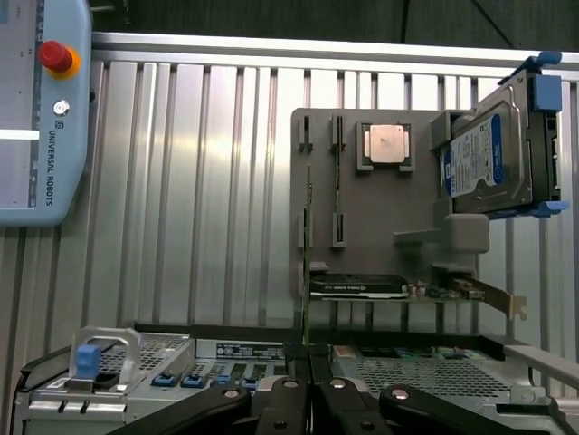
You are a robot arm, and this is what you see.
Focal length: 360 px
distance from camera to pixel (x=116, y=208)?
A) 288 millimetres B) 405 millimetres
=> B
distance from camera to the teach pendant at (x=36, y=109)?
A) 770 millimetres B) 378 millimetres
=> B
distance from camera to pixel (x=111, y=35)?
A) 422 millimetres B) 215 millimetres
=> A
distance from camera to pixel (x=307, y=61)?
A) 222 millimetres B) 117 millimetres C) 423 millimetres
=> C
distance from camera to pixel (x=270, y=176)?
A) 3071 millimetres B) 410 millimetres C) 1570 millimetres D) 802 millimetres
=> B
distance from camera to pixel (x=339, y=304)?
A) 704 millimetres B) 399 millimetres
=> B
